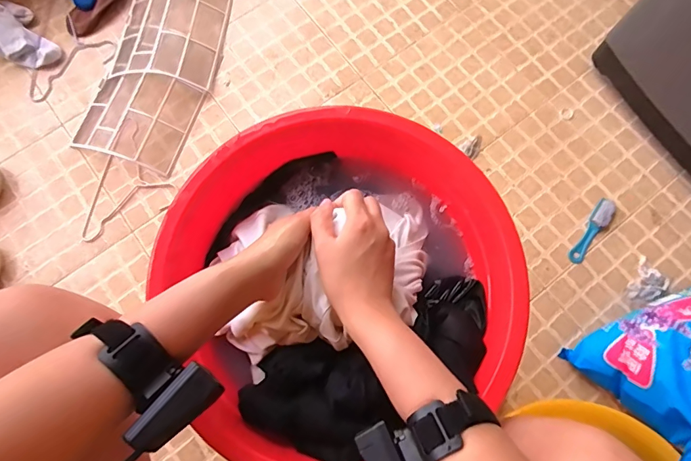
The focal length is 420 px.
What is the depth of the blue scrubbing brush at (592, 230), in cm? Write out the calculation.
Opposite edges: (612, 200), (571, 262)
True size across the line of sight ≈ 15.3 cm
Size in pixels = sqrt((612 - 571)^2 + (262 - 200)^2) = 74 px
Distance from the camera = focal length * true size / size in pixels = 420 * 15.3 / 74 = 86.8 cm
